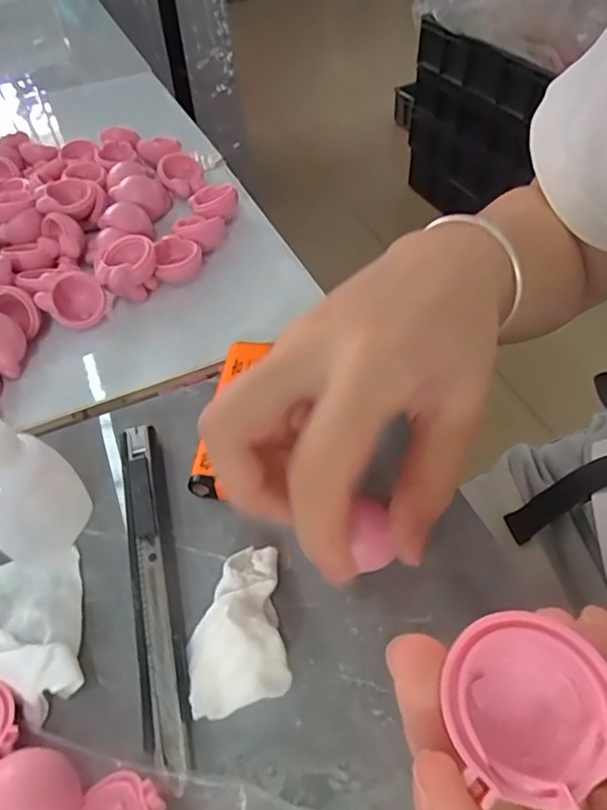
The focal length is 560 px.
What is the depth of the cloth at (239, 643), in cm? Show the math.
Edges: (228, 558), (245, 706)
Real size parallel to the image plane: about 5.0 cm
Size in the image = sqrt((245 - 228)^2 + (706 - 558)^2) = 149 px
Distance = focal length * real size / size in the image = 560 * 5.0 / 149 = 18.8 cm
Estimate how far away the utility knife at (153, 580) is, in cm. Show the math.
Edges: (144, 426), (171, 771)
Real size parallel to the image plane: about 12.6 cm
Size in the image = sqrt((171 - 144)^2 + (771 - 426)^2) = 346 px
Distance = focal length * real size / size in the image = 560 * 12.6 / 346 = 20.4 cm
